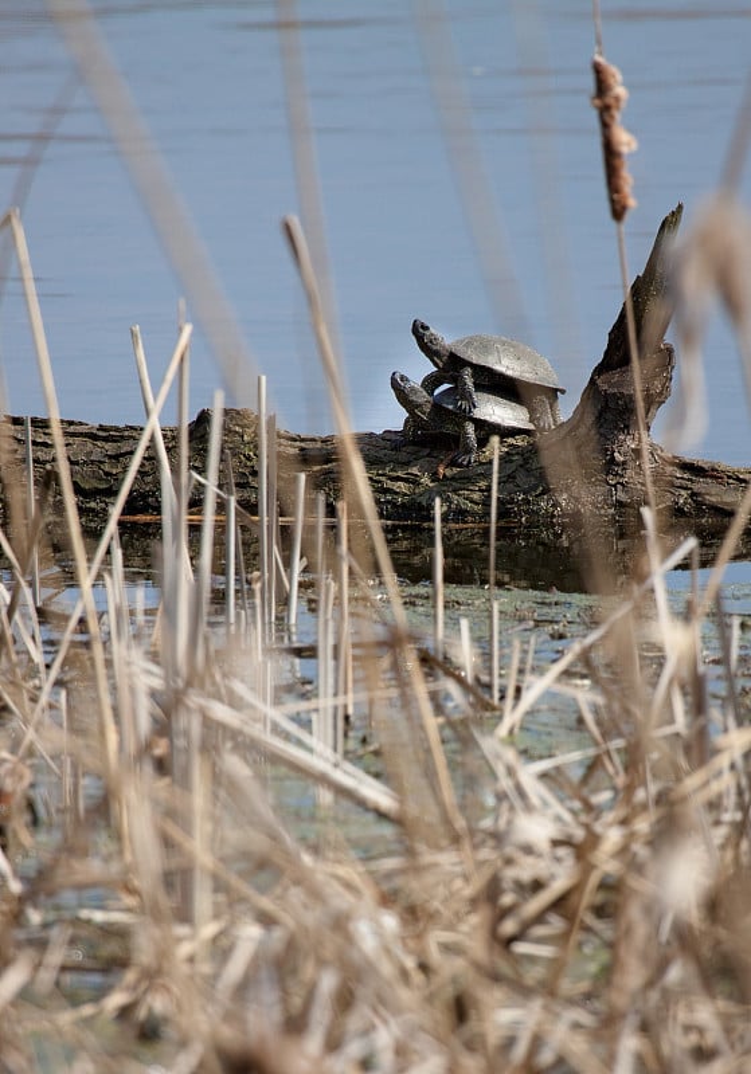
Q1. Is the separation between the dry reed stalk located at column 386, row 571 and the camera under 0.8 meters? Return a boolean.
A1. False

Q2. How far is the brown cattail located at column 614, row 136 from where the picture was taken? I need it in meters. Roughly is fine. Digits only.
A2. 1.72

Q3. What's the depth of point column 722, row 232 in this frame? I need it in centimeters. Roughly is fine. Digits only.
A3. 160

